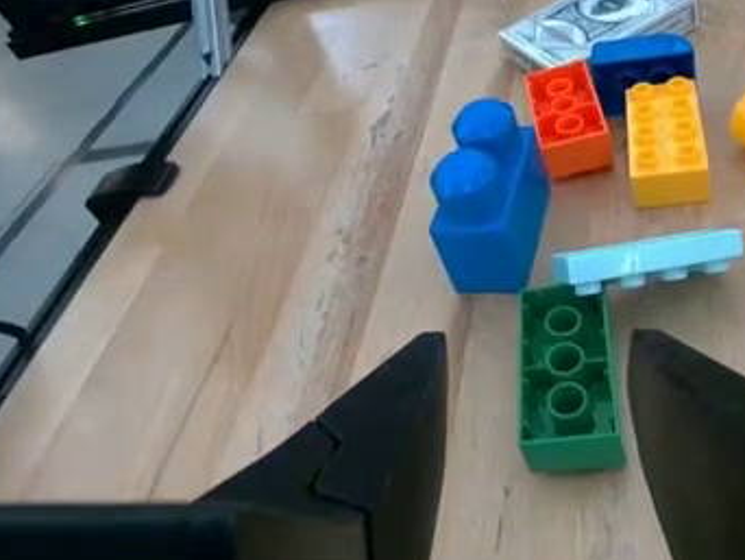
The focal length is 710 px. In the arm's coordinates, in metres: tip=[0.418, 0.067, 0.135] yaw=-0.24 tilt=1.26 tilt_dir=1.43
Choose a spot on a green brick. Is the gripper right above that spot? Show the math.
Green brick: at (571, 375)
Where the gripper would land: below the picture
Error right in the picture ≈ -0.006 m
Error up in the picture ≈ 0.078 m
Picture right, in the arm's axes = (cos(yaw), sin(yaw)) = (cos(-0.24), sin(-0.24)) = (0.971, -0.238)
Picture up, in the arm's axes = (-sin(yaw), cos(yaw)) = (0.238, 0.971)
Move = error right · picture right + error up · picture up = -0.006 · (0.971, -0.238) + 0.078 · (0.238, 0.971) = (0.013, 0.077) m
Goal = tip + move = (0.418, 0.067) + (0.013, 0.077) = (0.431, 0.144) m
Length of the move = √(0.013² + 0.077²) = 0.078 m
Lined up (within 0.02 m)? 0.078 ≥ 0.02, so no
